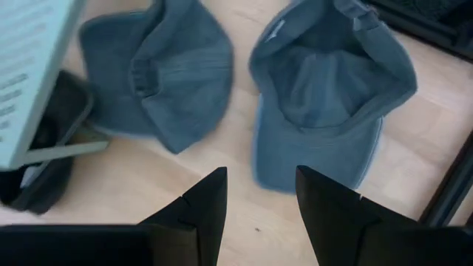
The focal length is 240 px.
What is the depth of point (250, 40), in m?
0.336
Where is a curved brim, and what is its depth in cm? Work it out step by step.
Pixel: (338, 158)
Edges: (253, 140), (370, 162)
Apparent size = √((370 − 253)² + (162 − 140)²) = 119 px
Actual size ≈ 14.5 cm
Depth = focal length × actual size ÷ apparent size = 240 × 14.5 ÷ 119 = 29.2 cm
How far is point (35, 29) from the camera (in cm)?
21.5
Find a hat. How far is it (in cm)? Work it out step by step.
Pixel: (330, 66)
Edges: (260, 97), (414, 92)
Apparent size = √((414 − 260)² + (97 − 92)²) = 154 px
Actual size ≈ 18.2 cm
Depth = focal length × actual size ÷ apparent size = 240 × 18.2 ÷ 154 = 28.4 cm
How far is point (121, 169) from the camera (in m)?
0.375
